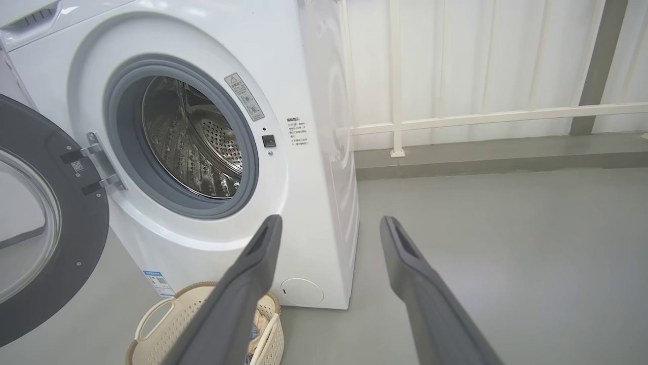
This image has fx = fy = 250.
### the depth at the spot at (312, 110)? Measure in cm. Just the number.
39.2

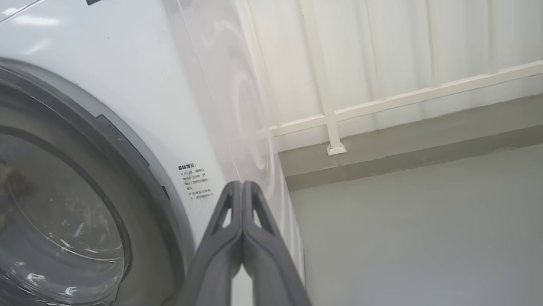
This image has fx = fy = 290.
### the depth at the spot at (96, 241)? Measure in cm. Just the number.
44.9

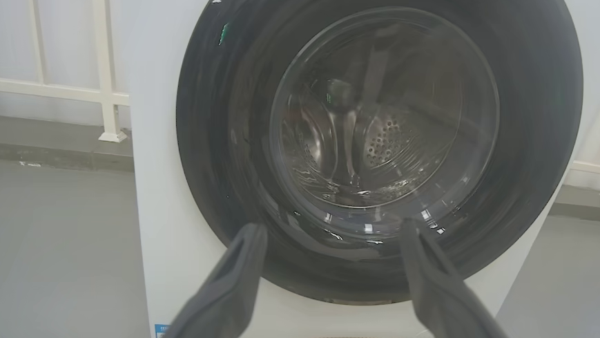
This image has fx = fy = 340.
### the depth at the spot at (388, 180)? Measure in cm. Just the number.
50.8

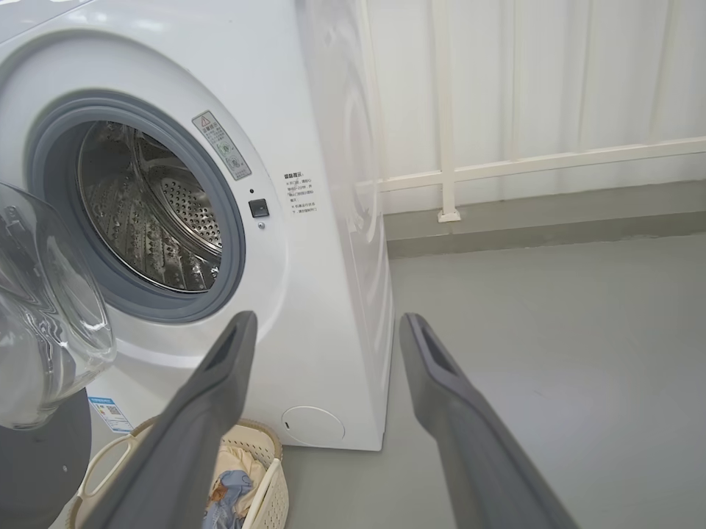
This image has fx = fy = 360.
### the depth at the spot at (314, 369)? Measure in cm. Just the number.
53.3

